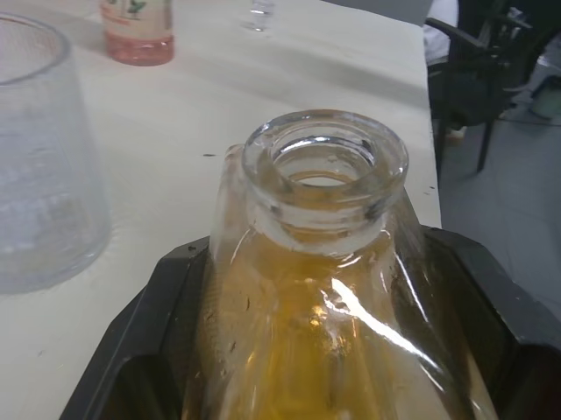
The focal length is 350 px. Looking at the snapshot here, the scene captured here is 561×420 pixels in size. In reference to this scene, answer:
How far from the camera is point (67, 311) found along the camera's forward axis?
146 millimetres

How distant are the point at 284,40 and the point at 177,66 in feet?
0.507

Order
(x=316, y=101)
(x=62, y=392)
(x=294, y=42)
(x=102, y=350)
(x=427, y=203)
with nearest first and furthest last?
(x=102, y=350), (x=62, y=392), (x=427, y=203), (x=316, y=101), (x=294, y=42)

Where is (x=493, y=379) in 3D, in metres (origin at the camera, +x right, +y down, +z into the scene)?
(0.039, 0.031, 0.062)

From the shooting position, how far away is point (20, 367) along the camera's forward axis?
12.7 cm

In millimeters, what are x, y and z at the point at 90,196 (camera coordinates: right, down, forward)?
(-82, -6, 150)

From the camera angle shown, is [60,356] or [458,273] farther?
[60,356]

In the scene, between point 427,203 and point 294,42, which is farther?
point 294,42

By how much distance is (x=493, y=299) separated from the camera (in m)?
0.062

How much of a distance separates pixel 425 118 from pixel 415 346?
0.310 metres

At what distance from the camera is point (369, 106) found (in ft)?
1.086

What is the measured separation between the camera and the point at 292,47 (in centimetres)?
40.6

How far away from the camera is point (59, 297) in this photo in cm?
15.0

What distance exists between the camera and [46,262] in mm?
146

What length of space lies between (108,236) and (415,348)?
155 millimetres

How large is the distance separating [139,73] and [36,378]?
0.843ft

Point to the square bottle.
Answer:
(315, 298)

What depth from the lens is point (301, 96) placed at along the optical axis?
0.321 meters
